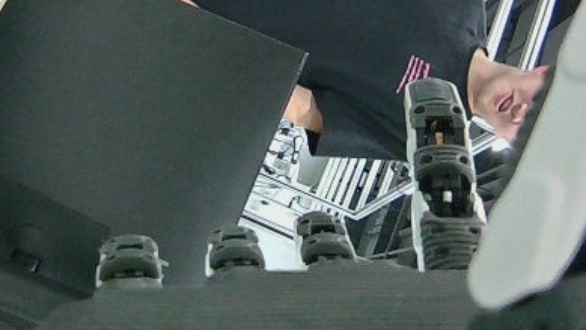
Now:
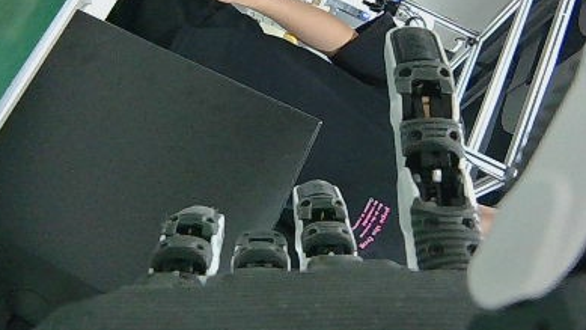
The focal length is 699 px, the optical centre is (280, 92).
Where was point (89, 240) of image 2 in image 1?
[86, 174]
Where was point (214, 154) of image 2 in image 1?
[204, 87]
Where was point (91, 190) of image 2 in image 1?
[86, 126]
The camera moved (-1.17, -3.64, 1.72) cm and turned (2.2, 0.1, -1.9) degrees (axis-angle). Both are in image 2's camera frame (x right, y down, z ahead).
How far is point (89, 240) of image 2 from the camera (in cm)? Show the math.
Same point in image 1: (86, 174)
Lens distortion: small
With the camera's turn undone = (86, 174) rotated by (-2.2, -0.1, 1.9) degrees = (81, 195)
Shift in y = 195 − 240 = -45 px
Pixels from centre = 195 − 92 = 103 px
Depth = (focal length × move down − pixels from centre × move ahead) ÷ shift = (699 × (-3.64) − 103 × 1.72) ÷ (-45) = (-2544.36 − 177.16) ÷ (-45) = -2721.52 ÷ (-45) = 60.5 cm
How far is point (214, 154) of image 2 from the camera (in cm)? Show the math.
Same point in image 1: (204, 87)
Lens distortion: small
With the camera's turn undone = (204, 87) rotated by (-2.2, -0.1, 1.9) degrees = (202, 111)
Shift in y = 111 − 154 = -43 px
Pixels from centre = 111 − 92 = 19 px
Depth = (focal length × move down − pixels from centre × move ahead) ÷ shift = (699 × (-3.64) − 19 × 1.72) ÷ (-43) = (-2544.36 − 32.68) ÷ (-43) = -2577.04 ÷ (-43) = 59.9 cm
